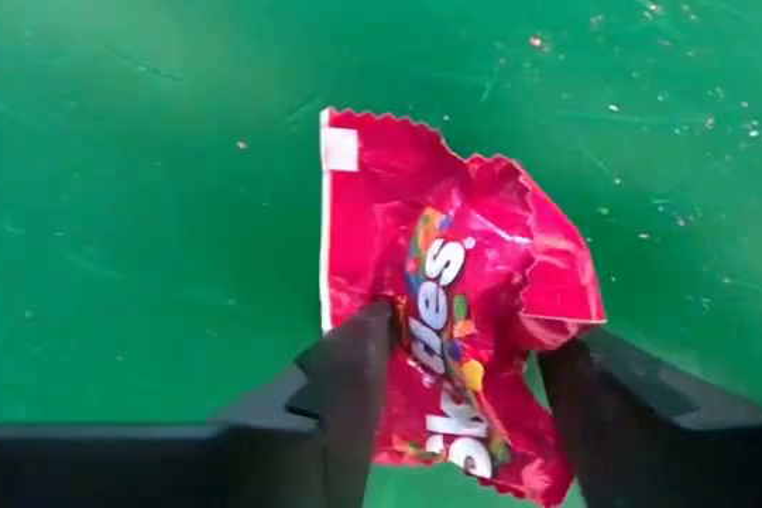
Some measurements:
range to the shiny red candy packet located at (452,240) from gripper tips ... 3.0 centimetres
